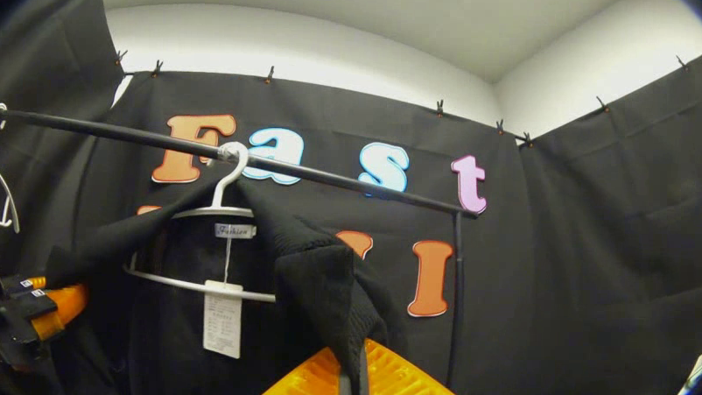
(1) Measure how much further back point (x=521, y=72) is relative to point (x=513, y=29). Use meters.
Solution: 0.29 m
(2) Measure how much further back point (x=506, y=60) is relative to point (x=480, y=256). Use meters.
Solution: 1.06 m
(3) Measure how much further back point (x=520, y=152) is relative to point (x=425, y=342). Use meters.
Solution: 0.55 m
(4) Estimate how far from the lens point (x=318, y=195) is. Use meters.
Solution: 0.97 m
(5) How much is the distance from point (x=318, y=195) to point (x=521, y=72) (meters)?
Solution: 2.43 m
